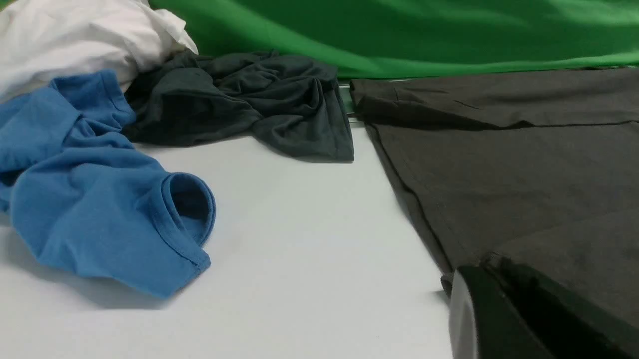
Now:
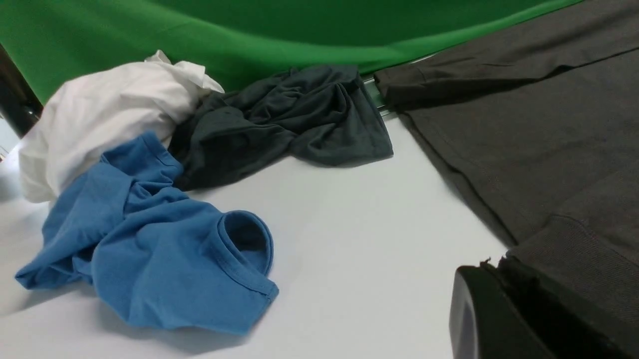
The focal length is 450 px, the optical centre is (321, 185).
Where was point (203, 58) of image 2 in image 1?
[187, 13]
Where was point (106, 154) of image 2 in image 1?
[57, 81]
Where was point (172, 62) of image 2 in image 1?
[153, 7]
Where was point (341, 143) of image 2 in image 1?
[304, 137]
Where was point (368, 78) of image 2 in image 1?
[344, 83]
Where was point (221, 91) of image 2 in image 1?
[195, 52]
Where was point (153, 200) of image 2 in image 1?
[97, 140]
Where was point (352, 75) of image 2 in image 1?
[331, 75]
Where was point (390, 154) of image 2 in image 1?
[350, 160]
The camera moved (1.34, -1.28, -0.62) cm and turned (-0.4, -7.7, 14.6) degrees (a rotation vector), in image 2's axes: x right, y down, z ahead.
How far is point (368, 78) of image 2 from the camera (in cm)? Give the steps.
Same point in image 1: (344, 83)
Lens distortion: small
Corrected for the turn = (344, 83) rotated by (0.4, 7.7, -14.6) degrees = (377, 68)
Parallax in y = 68 - 78 = -10 px
Pixels from centre = 68 - 185 = -117 px
Depth = (focal length × move down - pixels from centre × move ahead) / parallax = (450 × (-1.28) - (-117) × (-0.62)) / (-10) = (-576 - 72.54) / (-10) = -648.54 / (-10) = 64.9 cm
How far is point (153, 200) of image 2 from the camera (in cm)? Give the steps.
Same point in image 1: (97, 140)
Lens distortion: small
Corrected for the turn = (97, 140) rotated by (0.4, 7.7, -14.6) degrees = (163, 187)
Parallax in y = 187 - 200 = -13 px
Pixels from centre = 187 - 185 = 2 px
Depth = (focal length × move down - pixels from centre × move ahead) / parallax = (450 × (-1.28) - 2 × (-0.62)) / (-13) = (-576 - (-1.24)) / (-13) = -574.76 / (-13) = 44.2 cm
